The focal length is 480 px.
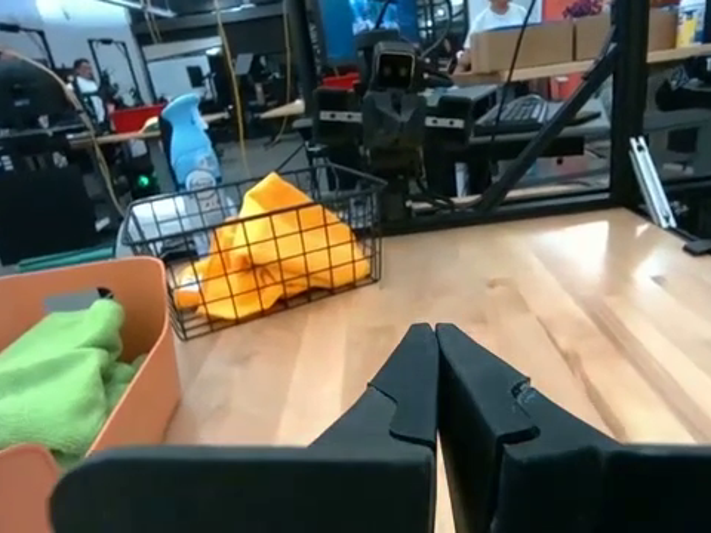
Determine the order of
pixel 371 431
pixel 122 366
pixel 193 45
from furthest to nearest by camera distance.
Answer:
pixel 193 45
pixel 122 366
pixel 371 431

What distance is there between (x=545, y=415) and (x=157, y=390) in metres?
0.37

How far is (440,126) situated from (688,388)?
38.8cm

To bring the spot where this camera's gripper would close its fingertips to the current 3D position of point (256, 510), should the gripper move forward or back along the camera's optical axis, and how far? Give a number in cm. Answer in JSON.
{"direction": "back", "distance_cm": 7.3}

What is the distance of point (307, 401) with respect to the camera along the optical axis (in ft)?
1.34

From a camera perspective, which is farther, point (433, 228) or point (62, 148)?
point (62, 148)

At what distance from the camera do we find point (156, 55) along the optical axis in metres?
5.03

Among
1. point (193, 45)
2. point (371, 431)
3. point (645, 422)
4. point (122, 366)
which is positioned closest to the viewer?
point (371, 431)

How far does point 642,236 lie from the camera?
61.5cm

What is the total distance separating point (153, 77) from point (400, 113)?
17.287 ft

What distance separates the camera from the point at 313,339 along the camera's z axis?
0.51 metres

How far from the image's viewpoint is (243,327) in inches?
22.00

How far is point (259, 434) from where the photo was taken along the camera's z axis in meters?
0.38

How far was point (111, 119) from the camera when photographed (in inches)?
177.72

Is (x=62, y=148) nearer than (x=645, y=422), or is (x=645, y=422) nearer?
(x=645, y=422)

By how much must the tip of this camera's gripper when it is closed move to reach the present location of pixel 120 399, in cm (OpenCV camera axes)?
(-16.6, 6.3, 20.3)

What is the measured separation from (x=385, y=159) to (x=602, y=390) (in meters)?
0.46

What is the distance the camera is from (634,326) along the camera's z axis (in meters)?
0.42

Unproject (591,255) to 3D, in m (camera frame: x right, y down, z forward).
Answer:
(0.299, -0.014, 0.585)

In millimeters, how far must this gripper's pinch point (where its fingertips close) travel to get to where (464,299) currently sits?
435

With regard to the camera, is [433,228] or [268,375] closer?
[268,375]

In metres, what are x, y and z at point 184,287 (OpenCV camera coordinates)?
(-0.203, 0.026, 0.590)

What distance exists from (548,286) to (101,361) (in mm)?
436

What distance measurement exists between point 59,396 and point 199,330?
0.26m

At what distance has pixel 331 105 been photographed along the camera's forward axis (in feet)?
1.89

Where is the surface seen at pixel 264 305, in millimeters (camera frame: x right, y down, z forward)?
(-105, 46, 570)

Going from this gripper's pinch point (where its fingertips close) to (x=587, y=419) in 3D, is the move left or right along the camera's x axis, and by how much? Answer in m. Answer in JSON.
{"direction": "right", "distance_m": 0.148}
